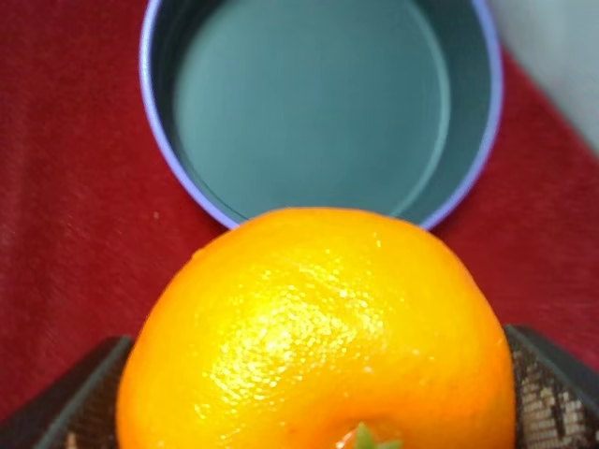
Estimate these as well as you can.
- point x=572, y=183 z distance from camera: 296 mm
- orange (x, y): x=318, y=338
